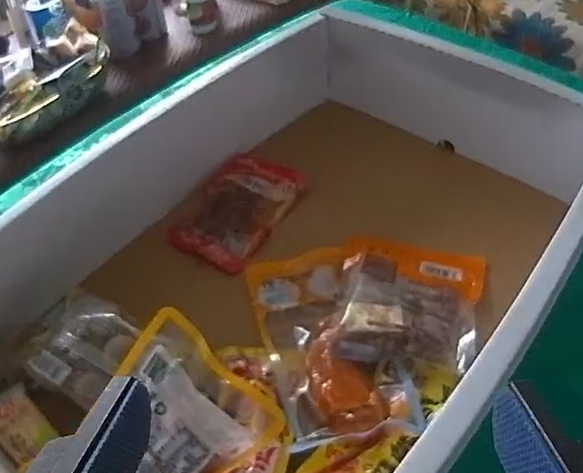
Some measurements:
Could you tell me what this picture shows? A gripper reaches over an open box holding several plastic packets of what looks like food, with a cluttered dark table beside it.
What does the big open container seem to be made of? It seems to be made of cardboard.
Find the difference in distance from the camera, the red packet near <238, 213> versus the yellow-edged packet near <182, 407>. 0.175 metres.
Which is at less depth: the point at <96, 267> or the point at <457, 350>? The point at <457, 350>.
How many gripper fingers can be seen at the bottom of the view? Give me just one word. Two
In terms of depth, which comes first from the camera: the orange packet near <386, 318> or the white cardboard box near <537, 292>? The white cardboard box.
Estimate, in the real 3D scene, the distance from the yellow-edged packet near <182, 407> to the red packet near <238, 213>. 0.204 metres.
